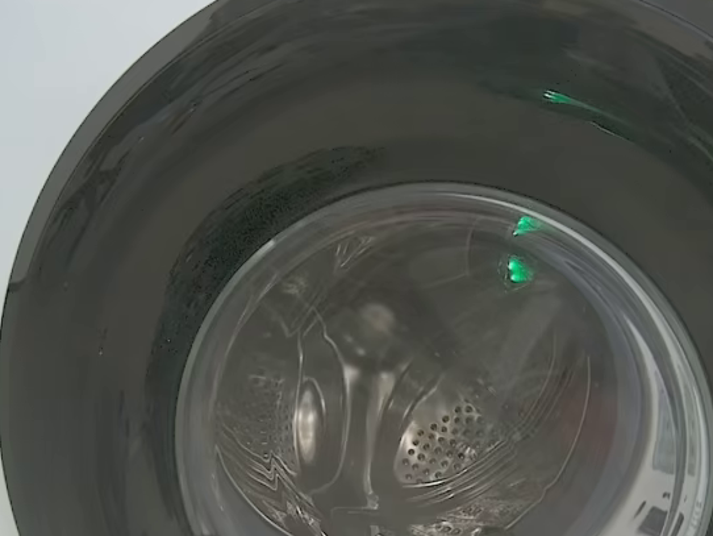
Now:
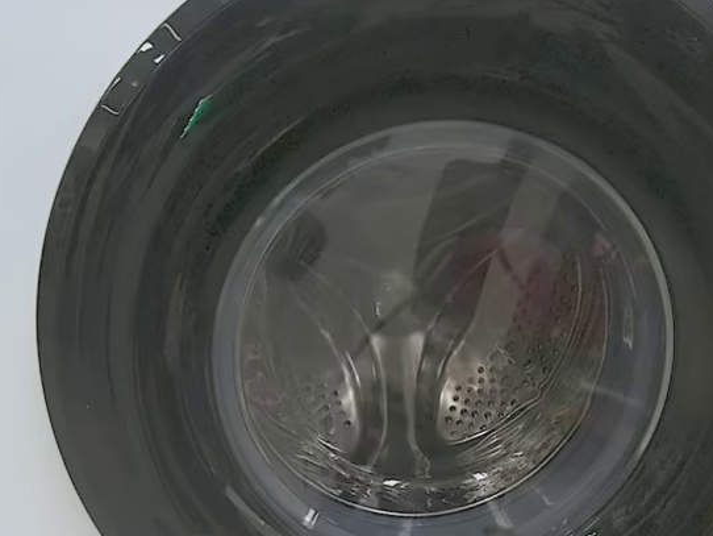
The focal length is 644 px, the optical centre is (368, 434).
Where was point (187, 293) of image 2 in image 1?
[175, 299]
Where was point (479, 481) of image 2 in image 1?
[426, 533]
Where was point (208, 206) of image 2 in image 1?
[216, 215]
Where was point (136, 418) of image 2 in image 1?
[95, 419]
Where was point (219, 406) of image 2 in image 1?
[185, 419]
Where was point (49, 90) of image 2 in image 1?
[69, 59]
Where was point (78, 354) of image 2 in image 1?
[46, 343]
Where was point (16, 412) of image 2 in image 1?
out of view
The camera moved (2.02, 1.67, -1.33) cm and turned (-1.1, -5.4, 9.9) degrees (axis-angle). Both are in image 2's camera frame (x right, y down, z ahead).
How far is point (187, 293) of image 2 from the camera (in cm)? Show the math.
Same point in image 1: (175, 299)
Lens distortion: small
With the camera's turn undone = (175, 299) rotated by (1.1, 5.4, -9.9) degrees = (218, 319)
Parallax in x = 218 - 187 = 31 px
Pixels from centre = 218 - 368 = -150 px
Depth = (focal length * move right - pixels from centre * move ahead) / parallax = (644 * 2.02 - (-150) * (-1.33)) / 31 = (1300.88 - 199.5) / 31 = 1101.38 / 31 = 35.5 cm
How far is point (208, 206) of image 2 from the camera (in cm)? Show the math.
Same point in image 1: (216, 215)
Lens distortion: small
With the camera's turn undone = (216, 215) rotated by (1.1, 5.4, -9.9) degrees = (242, 230)
Parallax in x = 242 - 208 = 34 px
Pixels from centre = 242 - 368 = -126 px
Depth = (focal length * move right - pixels from centre * move ahead) / parallax = (644 * 2.02 - (-126) * (-1.33)) / 34 = (1300.88 - 167.58) / 34 = 1133.3 / 34 = 33.3 cm
